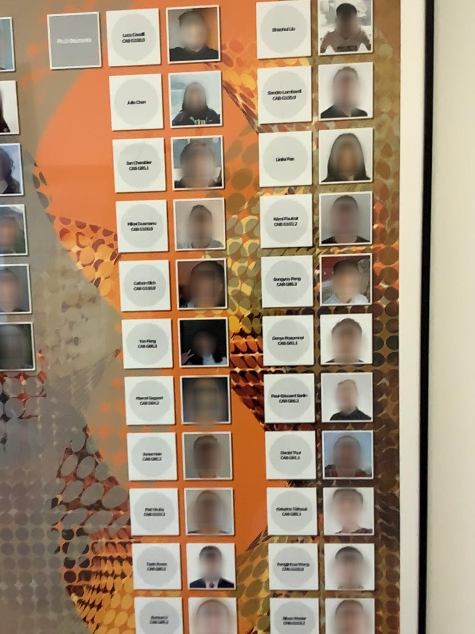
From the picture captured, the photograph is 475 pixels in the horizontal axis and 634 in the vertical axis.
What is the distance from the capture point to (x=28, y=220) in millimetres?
1063

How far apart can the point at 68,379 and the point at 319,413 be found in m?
0.38

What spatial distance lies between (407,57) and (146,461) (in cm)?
70

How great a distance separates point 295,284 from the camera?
1065 millimetres

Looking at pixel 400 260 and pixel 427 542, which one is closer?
pixel 400 260

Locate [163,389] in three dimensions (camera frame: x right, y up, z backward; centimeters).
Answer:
(-11, -11, -109)

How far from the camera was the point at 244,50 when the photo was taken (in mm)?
1022

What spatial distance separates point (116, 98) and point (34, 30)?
6.0 inches

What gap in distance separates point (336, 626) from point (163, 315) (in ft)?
1.82

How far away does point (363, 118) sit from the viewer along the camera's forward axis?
3.39 feet

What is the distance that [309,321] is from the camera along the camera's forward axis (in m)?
1.07

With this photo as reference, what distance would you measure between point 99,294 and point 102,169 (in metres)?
0.18

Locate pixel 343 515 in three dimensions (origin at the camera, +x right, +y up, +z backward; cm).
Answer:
(16, -30, -111)

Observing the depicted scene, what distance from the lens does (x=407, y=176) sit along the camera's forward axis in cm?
104

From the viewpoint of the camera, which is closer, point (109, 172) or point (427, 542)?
point (109, 172)

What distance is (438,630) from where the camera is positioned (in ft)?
3.77

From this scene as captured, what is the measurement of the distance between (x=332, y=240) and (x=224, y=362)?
0.79 ft

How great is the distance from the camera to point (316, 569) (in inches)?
44.2

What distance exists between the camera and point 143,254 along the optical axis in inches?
41.9

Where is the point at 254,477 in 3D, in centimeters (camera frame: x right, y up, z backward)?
(3, -24, -111)
